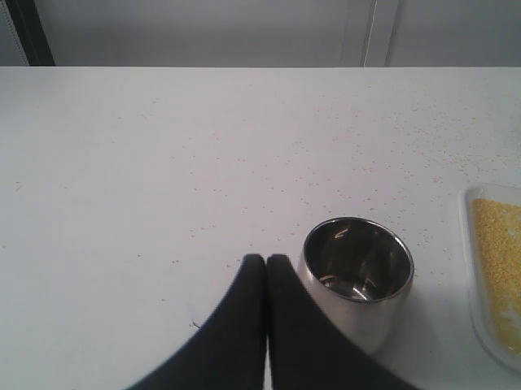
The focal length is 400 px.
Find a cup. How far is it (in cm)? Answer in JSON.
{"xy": [357, 272], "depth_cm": 29.1}
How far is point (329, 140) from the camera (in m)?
0.482
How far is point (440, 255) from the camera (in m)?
0.340
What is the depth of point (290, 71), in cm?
64.5
